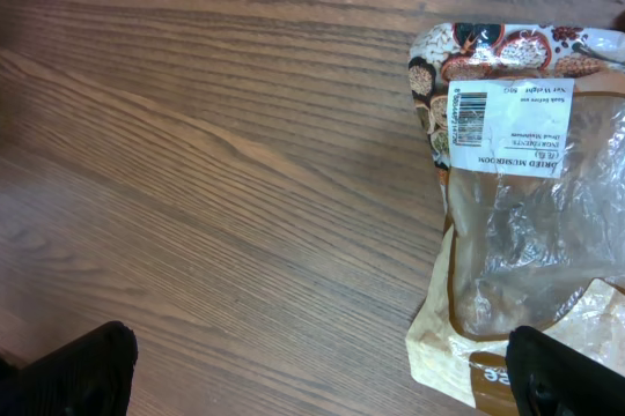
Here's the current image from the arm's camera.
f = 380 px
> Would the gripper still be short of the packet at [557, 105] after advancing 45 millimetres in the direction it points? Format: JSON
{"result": true}
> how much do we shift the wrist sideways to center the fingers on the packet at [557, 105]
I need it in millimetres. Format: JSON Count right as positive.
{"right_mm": 89}
